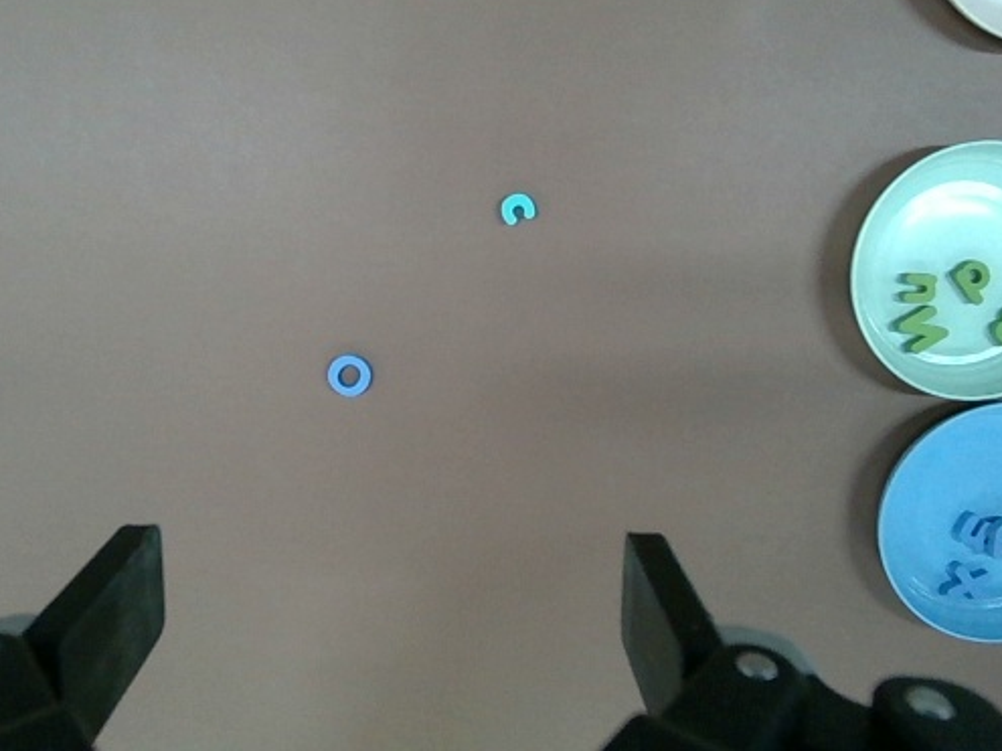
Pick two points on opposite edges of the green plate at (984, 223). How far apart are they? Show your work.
Physical size ≈ 19.7 cm
Opposite edges: (967, 144), (967, 399)
Apparent size = 399 - 144 = 255 px
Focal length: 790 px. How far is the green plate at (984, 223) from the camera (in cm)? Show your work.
Distance = focal length · physical size / apparent size = 790 · 19.7 / 255 = 61.0 cm
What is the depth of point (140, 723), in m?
0.65
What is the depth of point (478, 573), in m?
0.64
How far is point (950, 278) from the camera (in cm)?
61.0
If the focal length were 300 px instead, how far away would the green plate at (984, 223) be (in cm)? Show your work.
Distance = focal length · physical size / apparent size = 300 · 19.7 / 255 = 23.2 cm
